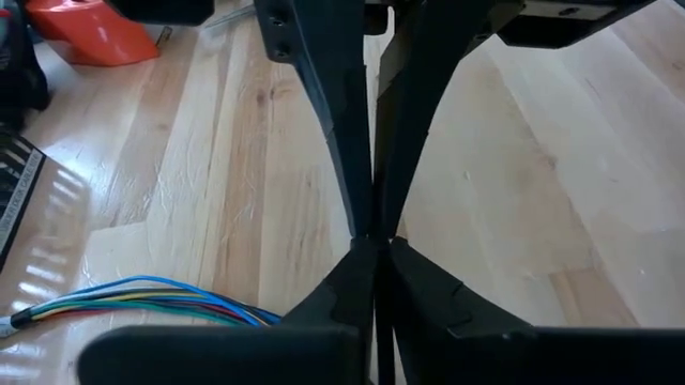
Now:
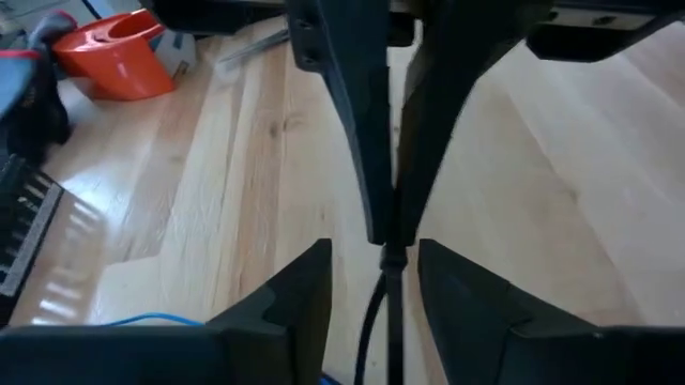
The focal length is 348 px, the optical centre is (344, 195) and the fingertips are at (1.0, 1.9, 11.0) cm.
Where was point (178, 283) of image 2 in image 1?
[165, 248]
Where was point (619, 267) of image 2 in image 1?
[590, 231]
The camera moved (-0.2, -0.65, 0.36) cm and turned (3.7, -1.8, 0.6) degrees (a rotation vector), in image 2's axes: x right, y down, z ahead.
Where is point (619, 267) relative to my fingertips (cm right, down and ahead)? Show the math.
Same point in image 1: (590, 231)
Lens distortion: small
Corrected for the turn = (590, 231) rotated by (-3.7, 1.8, -0.6) degrees = (610, 252)
Parallax in y = 252 - 267 = -15 px
Pixels from centre = 252 - 195 = 57 px
Depth = (focal length * move down - pixels from centre * move ahead) / parallax = (348 * (-0.65) - 57 * 0.36) / (-15) = (-226.2 - 20.52) / (-15) = -246.72 / (-15) = 16.4 cm
Right of the camera ~ 13.1 cm
Down from the camera ~ 3.5 cm
From the fingertips = (right, down, depth) - fingertips = (13.1, 3.5, 16.4) - (1.0, 1.9, 11.0) = (12.1, 1.6, 5.4) cm
Between the fingers? no
